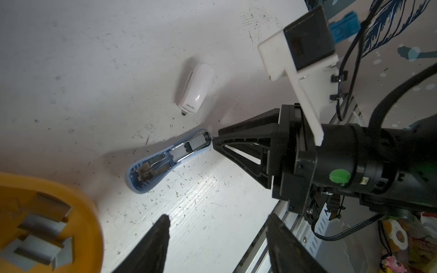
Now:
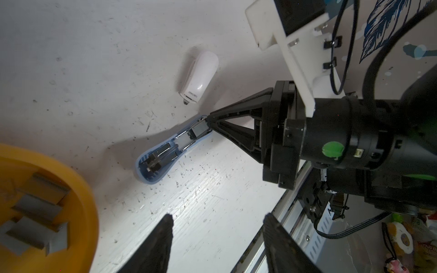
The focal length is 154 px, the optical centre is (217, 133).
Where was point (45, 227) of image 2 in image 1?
[50, 244]
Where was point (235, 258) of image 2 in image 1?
[235, 262]
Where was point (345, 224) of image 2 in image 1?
[341, 224]
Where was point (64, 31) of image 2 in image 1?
[63, 49]
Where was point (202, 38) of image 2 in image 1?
[199, 48]
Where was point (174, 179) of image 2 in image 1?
[173, 189]
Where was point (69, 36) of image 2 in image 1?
[68, 55]
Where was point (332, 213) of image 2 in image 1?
[328, 213]
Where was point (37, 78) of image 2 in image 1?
[38, 98]
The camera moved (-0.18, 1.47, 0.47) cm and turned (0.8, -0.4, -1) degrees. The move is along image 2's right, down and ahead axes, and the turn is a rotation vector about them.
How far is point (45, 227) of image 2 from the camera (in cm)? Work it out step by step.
In image 1: (50, 244)
Lens distortion: small, but non-square pixels can throw off triangulation
Depth by eye ~ 11.5 cm
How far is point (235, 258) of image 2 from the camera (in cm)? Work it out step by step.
In image 1: (235, 262)
Lens distortion: small, but non-square pixels can throw off triangulation
Depth by eye ~ 21.1 cm
